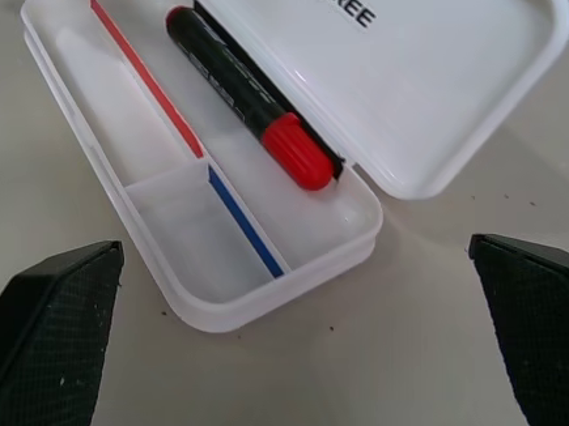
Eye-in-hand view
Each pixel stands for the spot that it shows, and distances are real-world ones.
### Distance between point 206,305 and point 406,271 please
8.4 cm

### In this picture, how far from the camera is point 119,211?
19.9 cm

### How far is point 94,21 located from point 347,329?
20.8 cm

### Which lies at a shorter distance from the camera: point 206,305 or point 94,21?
Point 206,305

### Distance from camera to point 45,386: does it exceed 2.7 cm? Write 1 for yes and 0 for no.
1

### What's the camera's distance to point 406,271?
20.8 cm

